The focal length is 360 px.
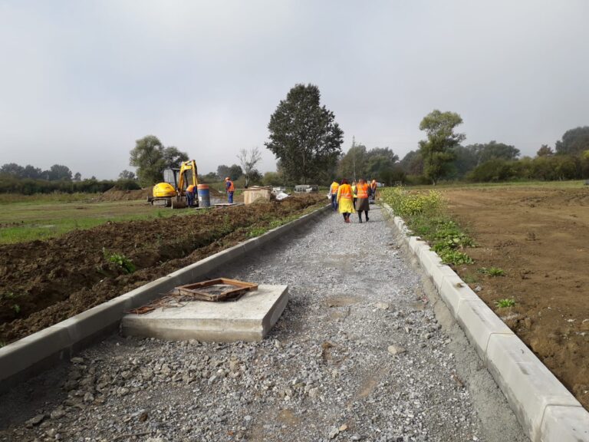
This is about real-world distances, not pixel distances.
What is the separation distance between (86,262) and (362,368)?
15.2ft

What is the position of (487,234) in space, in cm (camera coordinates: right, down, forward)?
(438, 30, 810)

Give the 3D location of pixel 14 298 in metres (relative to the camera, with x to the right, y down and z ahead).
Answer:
(-3.27, 0.91, 4.17)

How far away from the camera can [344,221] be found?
14062 millimetres

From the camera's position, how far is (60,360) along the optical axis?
10.5 feet

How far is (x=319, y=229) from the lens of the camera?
1240 centimetres

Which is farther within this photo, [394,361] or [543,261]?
[543,261]

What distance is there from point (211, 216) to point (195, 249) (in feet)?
15.3

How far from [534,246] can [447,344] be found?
4.30 meters

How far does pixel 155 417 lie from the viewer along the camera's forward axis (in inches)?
103

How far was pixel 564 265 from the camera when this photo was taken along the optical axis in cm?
526

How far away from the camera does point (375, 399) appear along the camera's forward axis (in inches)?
109

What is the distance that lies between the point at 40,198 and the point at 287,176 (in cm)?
3076

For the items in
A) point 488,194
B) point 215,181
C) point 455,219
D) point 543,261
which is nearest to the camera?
point 543,261

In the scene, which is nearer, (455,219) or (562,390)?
(562,390)

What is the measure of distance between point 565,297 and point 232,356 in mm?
3606

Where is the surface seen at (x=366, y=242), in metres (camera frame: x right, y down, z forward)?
(1.89, 0.55, 9.29)

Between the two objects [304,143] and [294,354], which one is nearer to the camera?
[294,354]

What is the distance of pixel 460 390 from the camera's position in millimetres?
2865

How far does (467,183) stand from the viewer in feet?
206

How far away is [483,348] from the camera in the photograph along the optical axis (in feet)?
10.0

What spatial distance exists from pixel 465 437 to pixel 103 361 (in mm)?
3060

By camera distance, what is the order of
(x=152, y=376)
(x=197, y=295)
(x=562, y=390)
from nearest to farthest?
(x=562, y=390), (x=152, y=376), (x=197, y=295)
